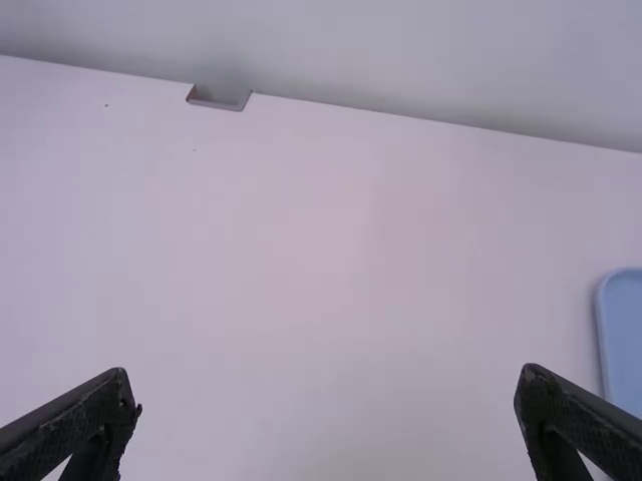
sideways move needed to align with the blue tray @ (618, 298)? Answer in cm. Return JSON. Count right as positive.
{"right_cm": 21.9}

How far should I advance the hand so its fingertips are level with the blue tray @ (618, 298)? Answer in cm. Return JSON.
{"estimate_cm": 17.4}

